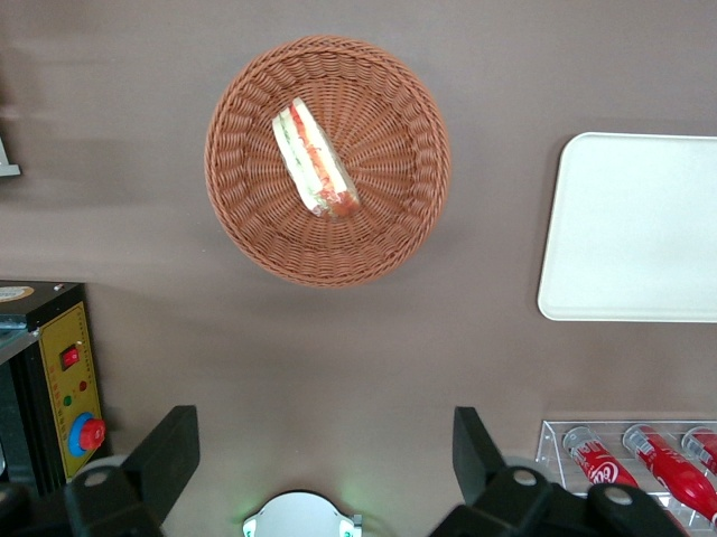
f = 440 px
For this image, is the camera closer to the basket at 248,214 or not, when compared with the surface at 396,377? Yes
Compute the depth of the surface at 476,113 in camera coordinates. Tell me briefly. Approximately 55.6cm.
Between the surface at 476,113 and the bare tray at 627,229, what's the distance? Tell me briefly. Looks like 27.4cm.
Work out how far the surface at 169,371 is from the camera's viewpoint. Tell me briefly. The surface at 169,371 sits about 65.4cm away.
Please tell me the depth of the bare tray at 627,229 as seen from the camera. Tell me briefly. Approximately 60.8cm.
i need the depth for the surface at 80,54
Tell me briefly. The surface at 80,54 sits about 52.1cm away.
